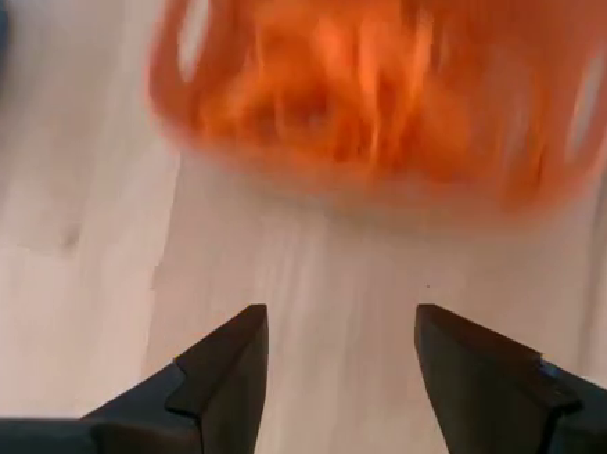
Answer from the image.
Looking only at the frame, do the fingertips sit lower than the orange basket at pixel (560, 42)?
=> Yes.
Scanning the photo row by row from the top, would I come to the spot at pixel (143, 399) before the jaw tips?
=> No.
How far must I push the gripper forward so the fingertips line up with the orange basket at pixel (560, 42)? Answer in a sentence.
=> Only counting the approach direction, the orange basket at pixel (560, 42) is forward of the fingertip plane by 3.7 inches.
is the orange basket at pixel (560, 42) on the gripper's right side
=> Yes
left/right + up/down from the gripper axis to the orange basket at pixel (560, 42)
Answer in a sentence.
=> The gripper should go 3.6 inches to the right and 2.9 inches up.
